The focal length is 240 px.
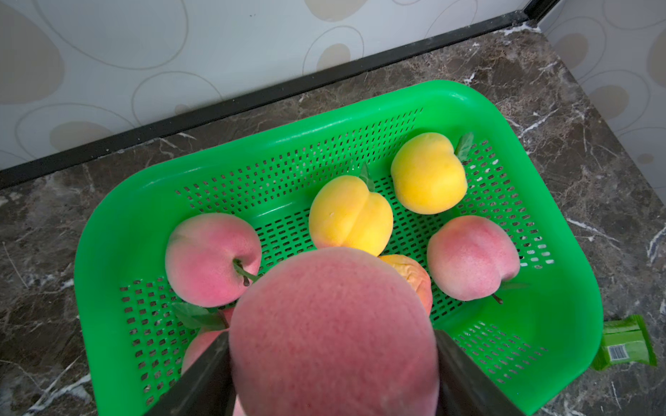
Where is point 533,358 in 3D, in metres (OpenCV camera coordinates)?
(0.170, 0.119, 0.206)

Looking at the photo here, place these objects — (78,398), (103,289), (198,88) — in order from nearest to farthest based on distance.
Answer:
(103,289)
(78,398)
(198,88)

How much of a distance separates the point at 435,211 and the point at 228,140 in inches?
10.03

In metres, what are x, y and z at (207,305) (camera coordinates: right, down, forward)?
(-0.102, 0.074, 0.197)

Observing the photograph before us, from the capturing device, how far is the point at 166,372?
0.176 metres

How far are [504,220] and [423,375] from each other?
0.244 m

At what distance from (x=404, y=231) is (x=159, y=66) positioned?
1.069 ft

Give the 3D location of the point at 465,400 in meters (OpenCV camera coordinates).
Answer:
(0.037, 0.050, 0.068)

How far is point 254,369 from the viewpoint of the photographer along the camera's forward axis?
70mm

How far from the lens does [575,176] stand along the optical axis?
14.30 inches

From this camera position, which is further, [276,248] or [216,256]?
[276,248]

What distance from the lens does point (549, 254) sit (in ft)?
0.748

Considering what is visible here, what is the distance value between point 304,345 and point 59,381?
0.302 meters

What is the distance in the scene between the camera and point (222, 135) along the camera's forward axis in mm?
294

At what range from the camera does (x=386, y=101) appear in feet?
0.733

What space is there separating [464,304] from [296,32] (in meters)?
0.372

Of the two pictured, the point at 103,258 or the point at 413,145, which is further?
the point at 413,145

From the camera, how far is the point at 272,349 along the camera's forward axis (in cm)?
7.0

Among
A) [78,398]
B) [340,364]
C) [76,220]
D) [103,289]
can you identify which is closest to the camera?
[340,364]

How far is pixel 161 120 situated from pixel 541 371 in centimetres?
46.4

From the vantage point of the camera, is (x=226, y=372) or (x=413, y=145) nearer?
(x=226, y=372)

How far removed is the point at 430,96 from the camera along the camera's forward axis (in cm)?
23.8

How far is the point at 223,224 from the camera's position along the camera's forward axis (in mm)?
201
